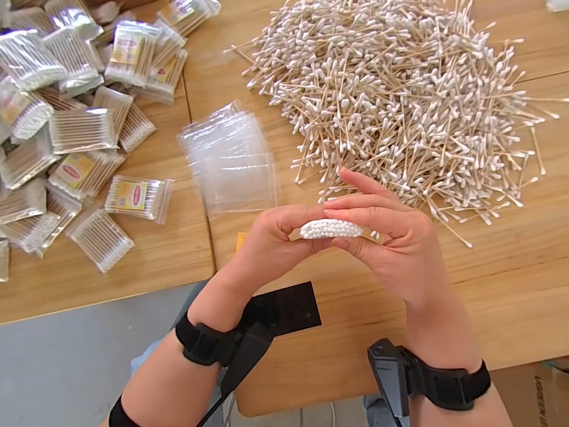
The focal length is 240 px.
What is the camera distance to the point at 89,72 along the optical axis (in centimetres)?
33.4

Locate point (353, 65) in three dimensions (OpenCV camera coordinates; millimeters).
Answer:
(95, -205, 333)

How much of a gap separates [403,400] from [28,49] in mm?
614

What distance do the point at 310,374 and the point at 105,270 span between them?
1.051ft

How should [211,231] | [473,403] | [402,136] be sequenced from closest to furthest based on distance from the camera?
[473,403]
[402,136]
[211,231]

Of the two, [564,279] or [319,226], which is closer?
[319,226]

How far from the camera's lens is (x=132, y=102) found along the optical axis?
1.199 feet

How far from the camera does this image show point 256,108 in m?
0.377

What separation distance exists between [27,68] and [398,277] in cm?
50.1

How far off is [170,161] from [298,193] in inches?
8.15

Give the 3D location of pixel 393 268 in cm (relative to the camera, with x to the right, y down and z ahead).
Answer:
(10.0, 5.0, 21.9)

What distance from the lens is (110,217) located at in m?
0.357

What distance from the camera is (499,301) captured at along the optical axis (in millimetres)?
331

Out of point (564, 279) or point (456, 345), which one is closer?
point (456, 345)

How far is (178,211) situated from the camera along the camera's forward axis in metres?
0.356

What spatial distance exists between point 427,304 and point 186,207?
32.2cm

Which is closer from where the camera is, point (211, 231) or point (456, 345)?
point (456, 345)

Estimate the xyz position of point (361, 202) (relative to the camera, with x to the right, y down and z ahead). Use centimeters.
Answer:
(7.6, -1.1, 23.6)

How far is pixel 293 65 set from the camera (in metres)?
0.346

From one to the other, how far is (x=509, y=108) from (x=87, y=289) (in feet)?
2.154

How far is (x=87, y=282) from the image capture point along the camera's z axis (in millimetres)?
340

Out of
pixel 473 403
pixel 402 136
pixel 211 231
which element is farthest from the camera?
pixel 211 231

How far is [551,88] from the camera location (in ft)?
1.178
